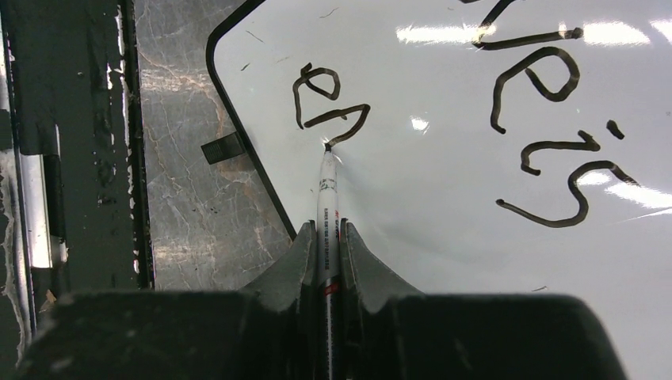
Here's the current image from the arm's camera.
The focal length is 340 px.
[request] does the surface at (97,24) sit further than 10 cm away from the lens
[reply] yes
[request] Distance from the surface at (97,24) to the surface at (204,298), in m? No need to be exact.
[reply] Roughly 0.25 m in a straight line.
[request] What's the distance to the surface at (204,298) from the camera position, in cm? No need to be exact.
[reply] I'd say 3 cm.
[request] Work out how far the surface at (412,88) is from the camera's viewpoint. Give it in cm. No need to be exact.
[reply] 16 cm from the camera.
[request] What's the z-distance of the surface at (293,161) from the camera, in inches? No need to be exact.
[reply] Maybe 8 in.
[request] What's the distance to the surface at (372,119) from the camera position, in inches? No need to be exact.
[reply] Approximately 7 in.
